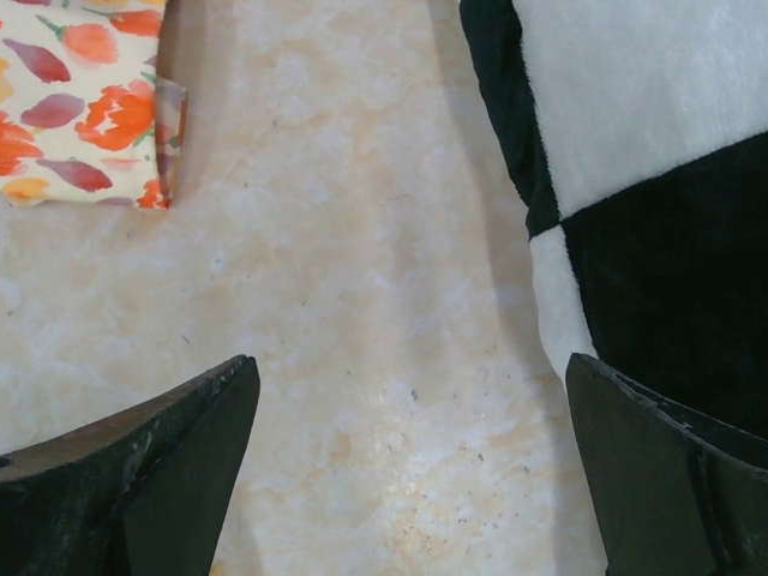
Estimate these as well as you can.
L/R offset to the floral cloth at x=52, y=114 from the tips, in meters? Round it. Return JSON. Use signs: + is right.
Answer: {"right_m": -0.22}
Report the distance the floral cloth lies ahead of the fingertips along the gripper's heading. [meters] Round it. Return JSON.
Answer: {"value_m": 0.20}
